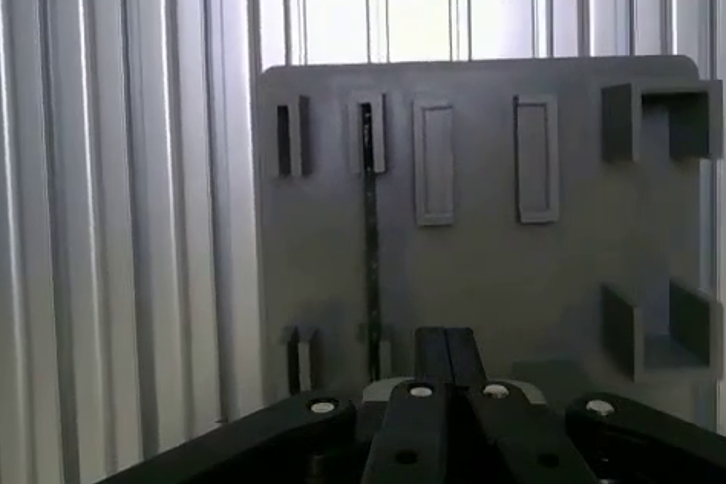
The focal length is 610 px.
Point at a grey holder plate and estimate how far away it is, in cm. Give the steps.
Pixel: (538, 183)
Edges: (264, 233), (699, 221)
Span in the image = √((699 − 264)² + (233 − 221)²) = 435 px
Real span ≈ 20.6 cm
Depth = focal length × real span / span in the image = 610 × 20.6 / 435 = 28.9 cm
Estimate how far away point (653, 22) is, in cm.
28.9
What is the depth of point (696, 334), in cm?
26.2
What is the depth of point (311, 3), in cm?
28.9
